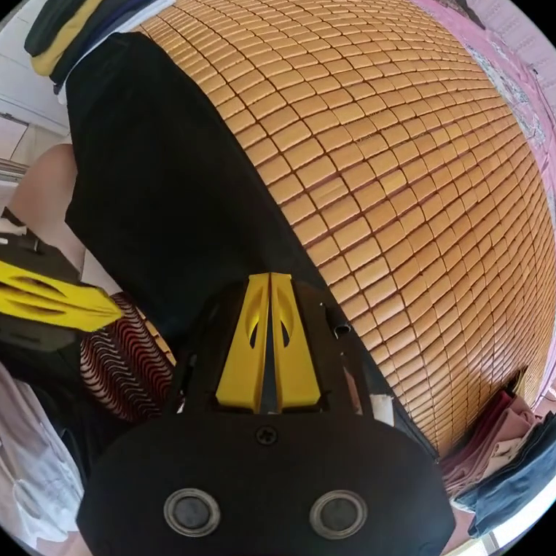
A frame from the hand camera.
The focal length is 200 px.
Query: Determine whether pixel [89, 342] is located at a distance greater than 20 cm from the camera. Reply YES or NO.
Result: YES
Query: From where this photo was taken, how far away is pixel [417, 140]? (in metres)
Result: I'd estimate 0.180 m.
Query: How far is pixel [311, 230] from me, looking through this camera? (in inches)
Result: I'd say 7.6 in.
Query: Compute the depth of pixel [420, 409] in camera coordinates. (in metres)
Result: Pixel [420, 409] sits about 0.227 m away.
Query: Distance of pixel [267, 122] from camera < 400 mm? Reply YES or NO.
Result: YES
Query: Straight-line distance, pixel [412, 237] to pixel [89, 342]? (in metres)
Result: Estimated: 0.535 m.
